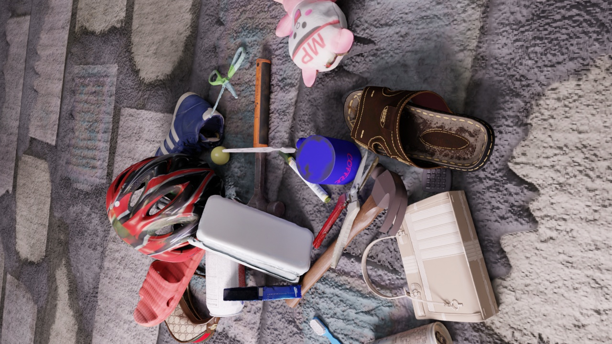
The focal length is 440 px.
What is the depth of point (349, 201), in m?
0.72
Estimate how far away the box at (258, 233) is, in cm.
79.5
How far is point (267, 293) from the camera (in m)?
0.79
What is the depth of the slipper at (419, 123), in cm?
66.2
